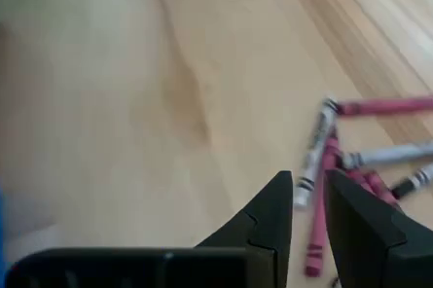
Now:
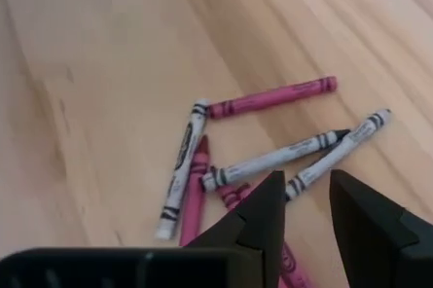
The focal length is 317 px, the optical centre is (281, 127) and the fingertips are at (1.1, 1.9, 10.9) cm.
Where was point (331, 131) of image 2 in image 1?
out of view
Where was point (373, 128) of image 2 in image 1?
out of view
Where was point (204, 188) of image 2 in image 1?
[343, 165]
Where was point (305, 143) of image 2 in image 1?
[427, 144]
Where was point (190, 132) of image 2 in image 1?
[322, 121]
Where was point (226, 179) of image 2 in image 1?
[362, 162]
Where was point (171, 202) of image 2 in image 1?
[308, 175]
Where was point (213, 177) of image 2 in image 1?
[352, 158]
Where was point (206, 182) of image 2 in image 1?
[346, 160]
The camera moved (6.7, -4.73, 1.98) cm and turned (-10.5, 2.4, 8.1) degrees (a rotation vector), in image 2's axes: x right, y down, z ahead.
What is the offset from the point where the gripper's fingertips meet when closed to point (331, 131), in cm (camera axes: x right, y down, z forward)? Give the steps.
Same point in image 1: out of view, so can't triangulate
Depth: about 18.2 cm
Right of the camera = (x - centre x) * depth / focal length = (331 - 281) * 18.2 / 317 = 2.9 cm
Down from the camera = (y - centre y) * depth / focal length = (131 - 127) * 18.2 / 317 = 0.2 cm
From the fingertips = (right, down, depth) - fingertips = (2.9, 0.2, 18.2) - (1.1, 1.9, 10.9) = (1.8, -1.7, 7.3) cm
Between the fingers? no
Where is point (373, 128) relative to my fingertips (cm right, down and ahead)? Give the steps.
Same point in image 1: out of view, so can't triangulate
Depth: about 18.4 cm
Right of the camera = (x - centre x) * depth / focal length = (373 - 281) * 18.4 / 317 = 5.3 cm
Down from the camera = (y - centre y) * depth / focal length = (128 - 127) * 18.4 / 317 = 0.1 cm
From the fingertips = (right, down, depth) - fingertips = (5.3, 0.1, 18.4) - (1.1, 1.9, 10.9) = (4.2, -1.8, 7.5) cm
Between the fingers? no
